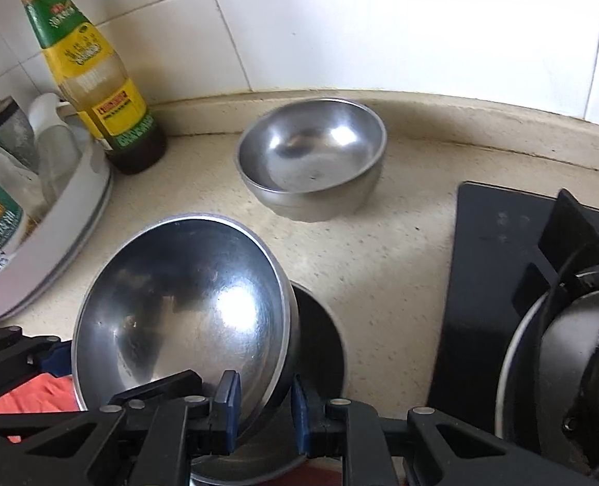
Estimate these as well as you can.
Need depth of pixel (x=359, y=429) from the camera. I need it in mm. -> 80mm
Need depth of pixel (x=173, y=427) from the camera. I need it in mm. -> 74mm
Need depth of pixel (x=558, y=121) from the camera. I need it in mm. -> 281mm
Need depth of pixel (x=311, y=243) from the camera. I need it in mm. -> 303mm
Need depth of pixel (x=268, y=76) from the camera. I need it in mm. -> 366mm
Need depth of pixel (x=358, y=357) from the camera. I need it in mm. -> 237mm
